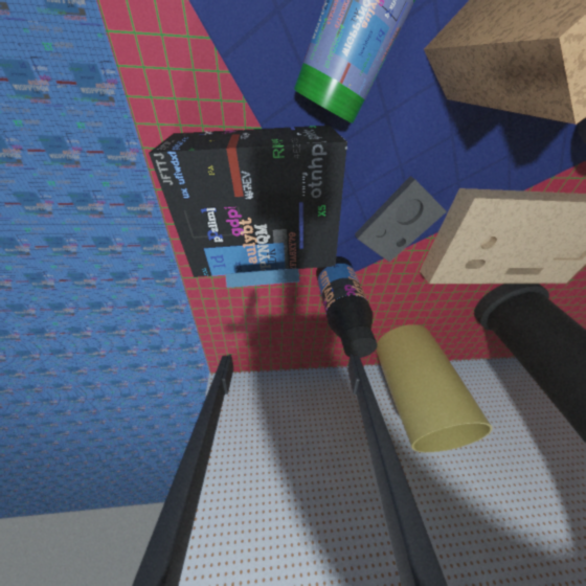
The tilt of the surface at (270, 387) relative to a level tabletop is 90°.
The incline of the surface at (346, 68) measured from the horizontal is 4°.
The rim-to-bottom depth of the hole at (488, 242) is 9 millimetres.
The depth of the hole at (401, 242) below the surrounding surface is 10 millimetres.
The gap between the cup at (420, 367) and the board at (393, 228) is 142 millimetres.
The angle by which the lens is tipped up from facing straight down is 42°.
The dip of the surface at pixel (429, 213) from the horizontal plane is 0°.
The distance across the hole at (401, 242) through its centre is 11 millimetres.
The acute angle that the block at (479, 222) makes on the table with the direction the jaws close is 4°.
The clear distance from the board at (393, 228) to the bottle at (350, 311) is 28 millimetres.
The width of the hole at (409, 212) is 28 millimetres.
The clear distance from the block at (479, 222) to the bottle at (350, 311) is 89 millimetres.
